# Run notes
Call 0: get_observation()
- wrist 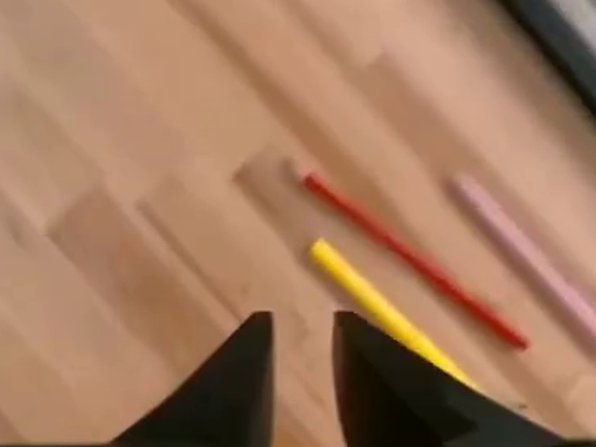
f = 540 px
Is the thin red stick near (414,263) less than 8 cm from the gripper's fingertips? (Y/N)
N
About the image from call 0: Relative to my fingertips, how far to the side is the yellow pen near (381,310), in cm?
right 5.7
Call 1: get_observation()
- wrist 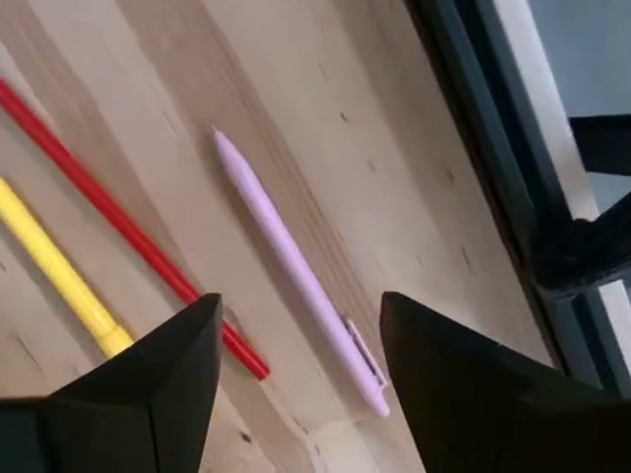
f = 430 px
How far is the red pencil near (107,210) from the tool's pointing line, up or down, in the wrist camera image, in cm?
up 0.5
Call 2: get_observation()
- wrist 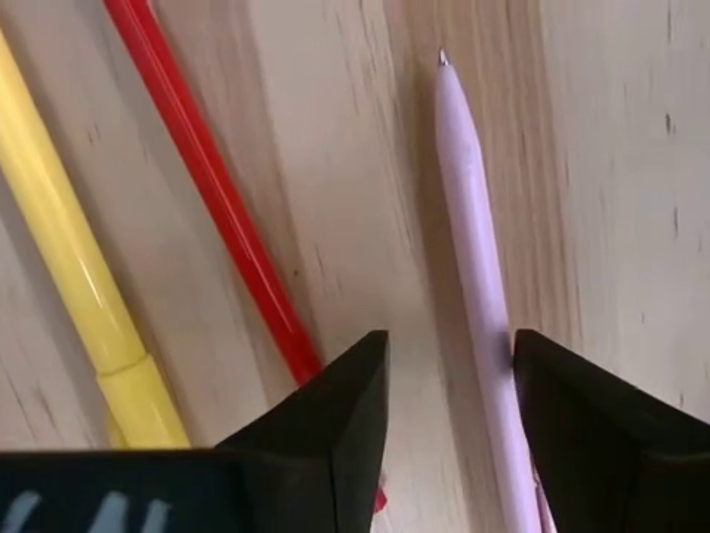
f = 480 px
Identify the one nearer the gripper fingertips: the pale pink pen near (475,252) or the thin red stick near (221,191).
pale pink pen
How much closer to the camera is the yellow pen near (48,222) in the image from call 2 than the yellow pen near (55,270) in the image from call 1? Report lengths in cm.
7.5
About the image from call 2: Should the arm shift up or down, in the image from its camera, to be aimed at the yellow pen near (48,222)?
up
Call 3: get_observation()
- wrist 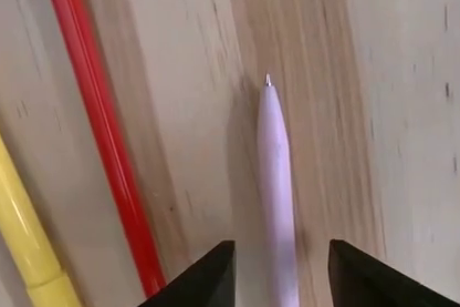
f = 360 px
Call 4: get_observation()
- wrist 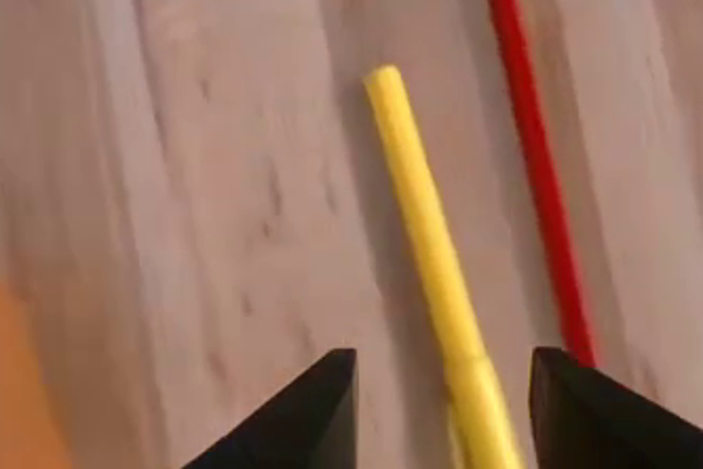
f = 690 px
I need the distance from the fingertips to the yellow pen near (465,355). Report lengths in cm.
6.1
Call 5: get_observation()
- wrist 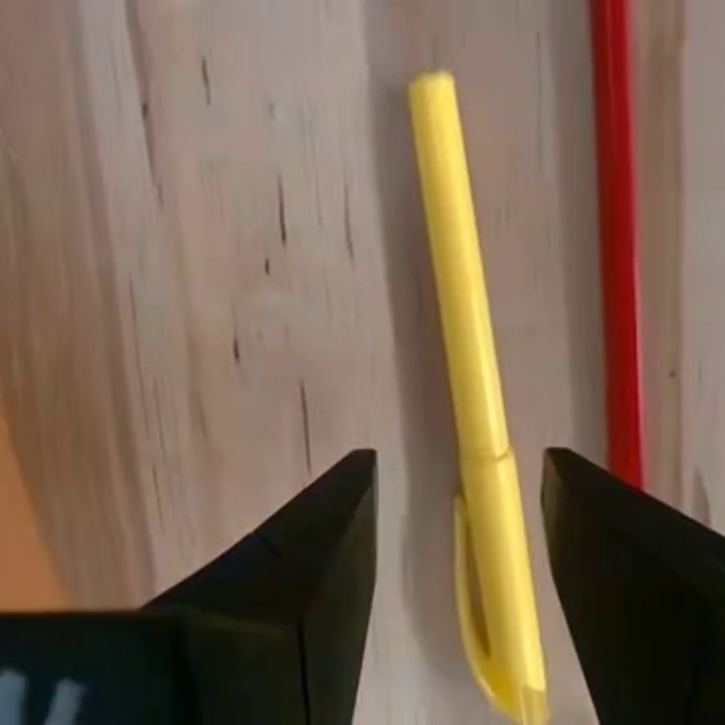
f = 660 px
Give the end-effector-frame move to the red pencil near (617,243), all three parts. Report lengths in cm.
right 3.2, up 3.2, forward 3.7
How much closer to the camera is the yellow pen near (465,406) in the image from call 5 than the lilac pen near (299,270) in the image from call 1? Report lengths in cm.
4.8
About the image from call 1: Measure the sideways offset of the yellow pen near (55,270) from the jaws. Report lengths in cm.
left 9.5
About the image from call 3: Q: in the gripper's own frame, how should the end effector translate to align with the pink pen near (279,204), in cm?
left 0.3, up 1.5
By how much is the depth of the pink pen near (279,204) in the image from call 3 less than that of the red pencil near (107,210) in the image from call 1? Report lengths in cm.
6.4
